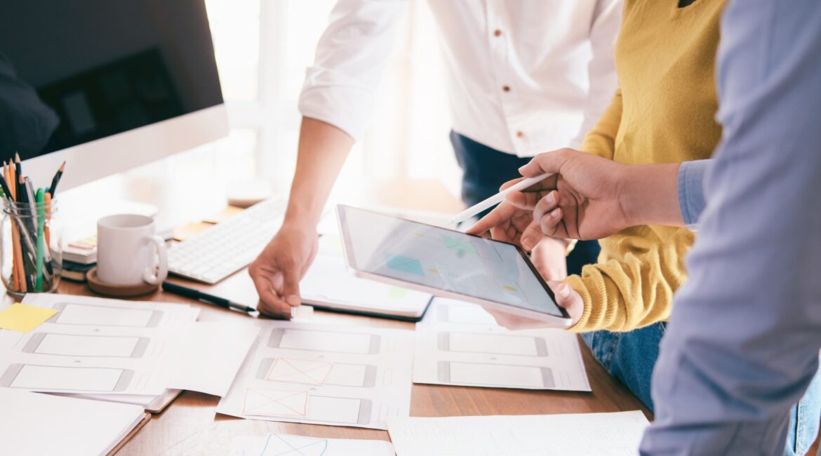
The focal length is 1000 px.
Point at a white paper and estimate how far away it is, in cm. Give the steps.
Pixel: (323, 376)
Opposite edges: (235, 381), (410, 369)
Size in pixels = √((410 - 235)² + (381 - 369)²) = 175 px
Physical size ≈ 19.3 cm
Depth = focal length × physical size / size in pixels = 1000 × 19.3 / 175 = 110.3 cm
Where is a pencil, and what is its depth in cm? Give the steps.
Pixel: (24, 229)
Opposite edges: (18, 163), (29, 289)
Size in pixels = √((29 - 18)² + (289 - 163)²) = 126 px
Physical size ≈ 15.1 cm
Depth = focal length × physical size / size in pixels = 1000 × 15.1 / 126 = 119.8 cm
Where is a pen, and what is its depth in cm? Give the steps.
Pixel: (497, 198)
Opposite edges: (448, 223), (551, 172)
Size in pixels = √((551 - 448)² + (223 - 172)²) = 115 px
Physical size ≈ 13.4 cm
Depth = focal length × physical size / size in pixels = 1000 × 13.4 / 115 = 116.5 cm
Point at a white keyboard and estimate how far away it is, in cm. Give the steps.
Pixel: (227, 243)
Opposite edges: (174, 273), (286, 203)
Size in pixels = √((286 - 174)² + (273 - 203)²) = 132 px
Physical size ≈ 18.6 cm
Depth = focal length × physical size / size in pixels = 1000 × 18.6 / 132 = 140.9 cm
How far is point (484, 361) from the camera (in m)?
1.16
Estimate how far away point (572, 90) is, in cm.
164.7
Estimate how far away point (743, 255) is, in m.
0.69
